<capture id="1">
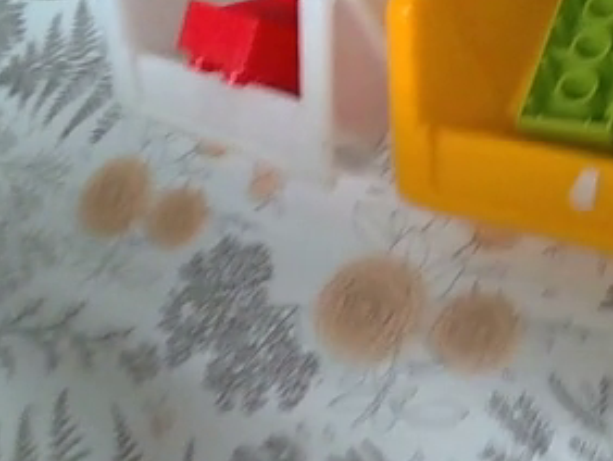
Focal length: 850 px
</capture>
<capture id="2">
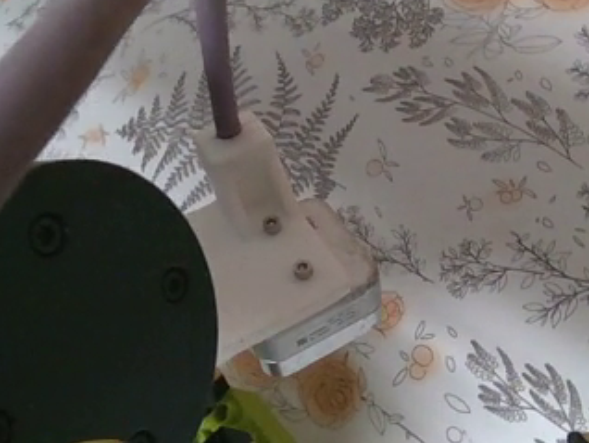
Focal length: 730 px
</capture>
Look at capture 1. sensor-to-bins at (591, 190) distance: 243 mm.
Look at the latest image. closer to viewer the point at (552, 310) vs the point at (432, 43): The point at (552, 310).
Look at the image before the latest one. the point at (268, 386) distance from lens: 311 mm.
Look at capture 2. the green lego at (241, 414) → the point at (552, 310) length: 128 mm.
